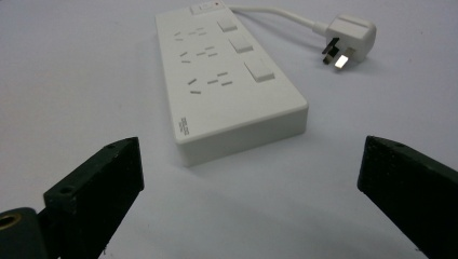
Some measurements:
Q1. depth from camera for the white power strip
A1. 160 mm

